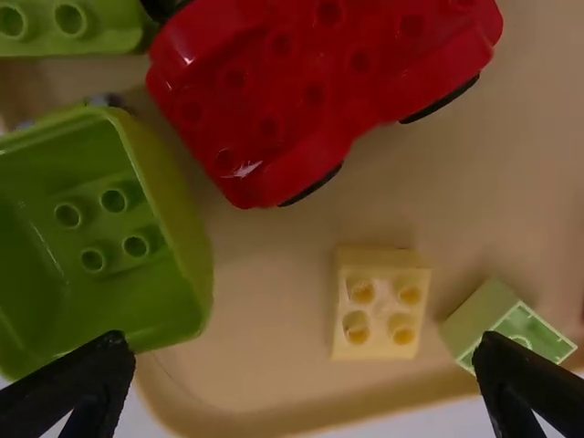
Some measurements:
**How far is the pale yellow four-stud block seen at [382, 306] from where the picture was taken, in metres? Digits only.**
0.127

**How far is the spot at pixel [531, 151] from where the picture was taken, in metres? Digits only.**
0.131

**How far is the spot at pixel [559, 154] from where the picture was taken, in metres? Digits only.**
0.132

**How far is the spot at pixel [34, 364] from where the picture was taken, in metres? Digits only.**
0.107

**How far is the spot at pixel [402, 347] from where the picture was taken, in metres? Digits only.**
0.130

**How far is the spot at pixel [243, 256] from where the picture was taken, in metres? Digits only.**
0.143

